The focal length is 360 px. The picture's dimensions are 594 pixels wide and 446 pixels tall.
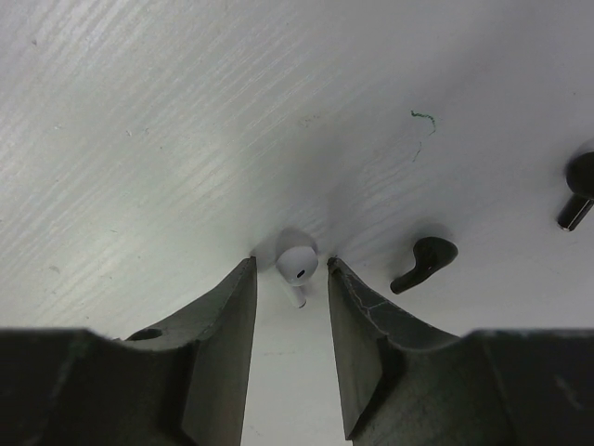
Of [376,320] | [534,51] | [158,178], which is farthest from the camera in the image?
[158,178]

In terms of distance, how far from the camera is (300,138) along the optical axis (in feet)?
0.396

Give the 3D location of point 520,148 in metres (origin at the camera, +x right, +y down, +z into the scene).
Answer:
(0.076, -0.026, 0.122)

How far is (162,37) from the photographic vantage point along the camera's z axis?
0.341ft

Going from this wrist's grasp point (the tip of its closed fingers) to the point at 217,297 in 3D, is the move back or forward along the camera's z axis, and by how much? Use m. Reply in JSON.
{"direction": "back", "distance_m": 0.050}

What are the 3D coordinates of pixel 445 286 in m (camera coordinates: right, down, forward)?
(0.065, 0.027, 0.157)

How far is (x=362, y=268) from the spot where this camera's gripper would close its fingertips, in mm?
29

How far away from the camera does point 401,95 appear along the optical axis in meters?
0.112

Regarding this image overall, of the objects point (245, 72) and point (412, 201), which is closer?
point (245, 72)

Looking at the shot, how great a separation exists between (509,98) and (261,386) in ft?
0.586

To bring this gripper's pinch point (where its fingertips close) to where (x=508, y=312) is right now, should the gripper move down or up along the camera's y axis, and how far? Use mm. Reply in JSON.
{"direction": "down", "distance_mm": 24}

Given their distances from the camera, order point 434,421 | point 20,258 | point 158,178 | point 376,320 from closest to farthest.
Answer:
1. point 434,421
2. point 376,320
3. point 158,178
4. point 20,258

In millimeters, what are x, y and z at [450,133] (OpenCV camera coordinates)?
(51, -30, 119)

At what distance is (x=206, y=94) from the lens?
113 mm

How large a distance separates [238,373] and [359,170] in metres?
0.076

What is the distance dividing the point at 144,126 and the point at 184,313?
6.5 centimetres

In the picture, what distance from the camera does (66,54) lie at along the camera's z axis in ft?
0.349

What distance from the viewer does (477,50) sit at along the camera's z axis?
0.105 metres

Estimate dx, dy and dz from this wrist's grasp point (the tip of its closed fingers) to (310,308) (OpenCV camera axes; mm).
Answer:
(8, 22, 16)

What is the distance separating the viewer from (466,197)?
0.434ft

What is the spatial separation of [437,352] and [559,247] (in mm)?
137

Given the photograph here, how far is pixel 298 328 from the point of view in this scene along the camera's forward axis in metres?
0.174

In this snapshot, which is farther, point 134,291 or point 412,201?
point 134,291

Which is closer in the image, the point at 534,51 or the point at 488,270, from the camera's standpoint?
the point at 534,51

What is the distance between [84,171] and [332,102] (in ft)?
0.295

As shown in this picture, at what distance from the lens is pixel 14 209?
0.450 feet

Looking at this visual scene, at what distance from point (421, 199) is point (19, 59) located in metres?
0.138
